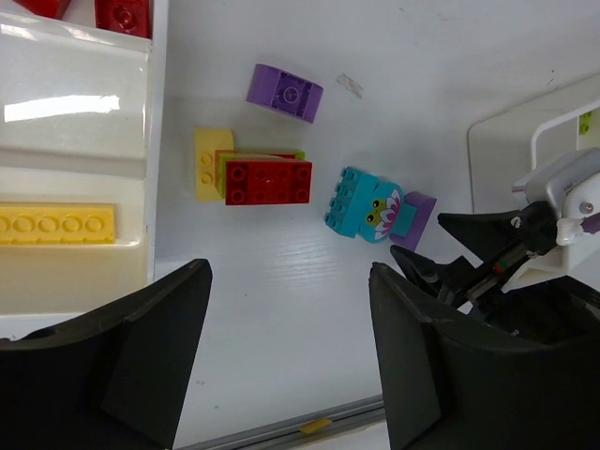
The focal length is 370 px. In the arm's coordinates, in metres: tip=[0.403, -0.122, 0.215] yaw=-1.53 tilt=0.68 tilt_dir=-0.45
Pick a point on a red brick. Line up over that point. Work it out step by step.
Red brick: at (267, 181)
Going straight down, the gripper lands at: (229, 204)
Gap right in the picture ≈ 0.028 m
Gap up in the picture ≈ 0.015 m
Picture right, in the arm's axes = (cos(yaw), sin(yaw)) = (cos(-1.53), sin(-1.53)) = (0.041, -0.999)
Picture up, in the arm's axes = (-sin(yaw), cos(yaw)) = (0.999, 0.041)
Move = gap right × picture right + gap up × picture up = 0.028 × (0.041, -0.999) + 0.015 × (0.999, 0.041) = (0.016, -0.027) m
Goal = tip + move = (0.403, -0.122) + (0.016, -0.027) = (0.419, -0.149) m
Distance to move = √(0.016² + (-0.027)²) = 0.031 m
Lined up before the move (within 0.02 m)? 0.031 ≥ 0.02, so no
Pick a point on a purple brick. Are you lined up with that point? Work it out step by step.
Purple brick: at (283, 92)
Going straight down, the gripper lands at: (229, 204)
Gap right in the picture ≈ 0.058 m
Gap up in the picture ≈ 0.079 m
Picture right, in the arm's axes = (cos(yaw), sin(yaw)) = (cos(-1.53), sin(-1.53)) = (0.041, -0.999)
Picture up, in the arm's axes = (-sin(yaw), cos(yaw)) = (0.999, 0.041)
Move = gap right × picture right + gap up × picture up = 0.058 × (0.041, -0.999) + 0.079 × (0.999, 0.041) = (0.081, -0.055) m
Goal = tip + move = (0.403, -0.122) + (0.081, -0.055) = (0.484, -0.177) m
Distance to move = √(0.081² + (-0.055)²) = 0.098 m
Lined up (within 0.02 m)? 0.098 ≥ 0.02, so no
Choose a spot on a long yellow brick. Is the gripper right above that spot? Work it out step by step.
Long yellow brick: at (56, 226)
Going straight down, the gripper lands at: (229, 204)
Gap right in the picture ≈ -0.124 m
Gap up in the picture ≈ -0.022 m
Picture right, in the arm's axes = (cos(yaw), sin(yaw)) = (cos(-1.53), sin(-1.53)) = (0.041, -0.999)
Picture up, in the arm's axes = (-sin(yaw), cos(yaw)) = (0.999, 0.041)
Move = gap right × picture right + gap up × picture up = -0.124 × (0.041, -0.999) + (-0.022) × (0.999, 0.041) = (-0.027, 0.123) m
Goal = tip + move = (0.403, -0.122) + (-0.027, 0.123) = (0.376, 0.001) m
Distance to move = √((-0.027)² + 0.123²) = 0.126 m
Lined up (within 0.02 m)? 0.126 ≥ 0.02, so no
